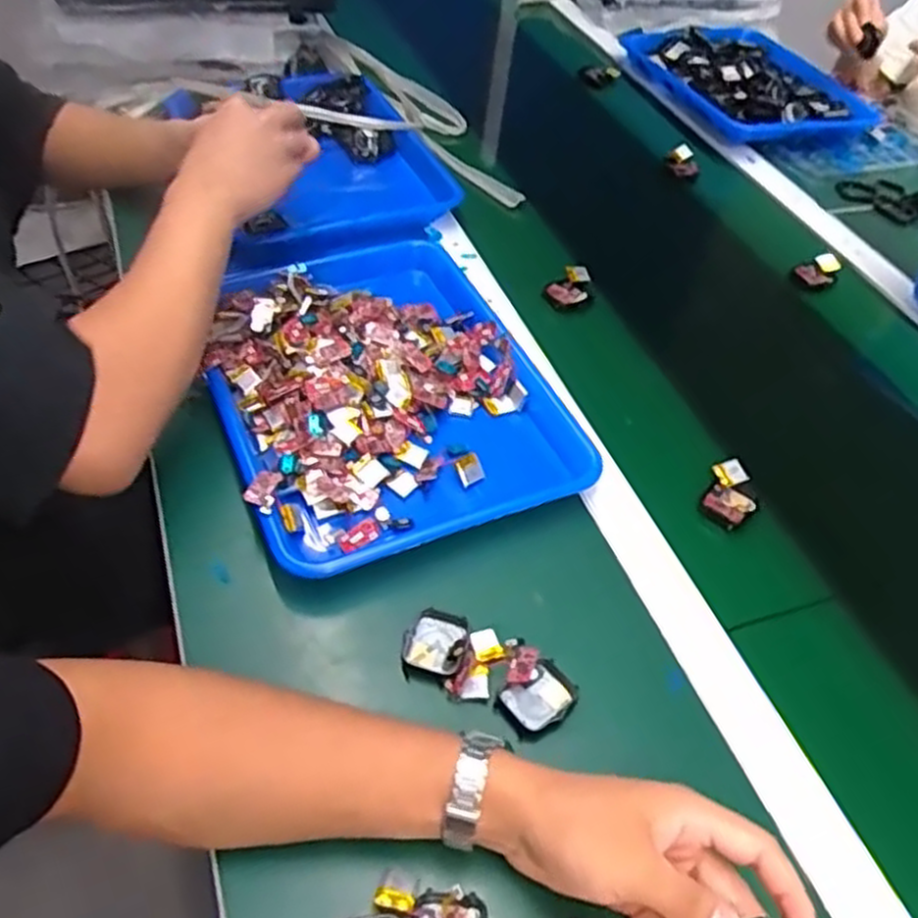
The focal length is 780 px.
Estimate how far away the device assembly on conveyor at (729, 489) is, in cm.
60.2
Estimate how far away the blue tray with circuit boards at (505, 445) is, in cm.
61.8
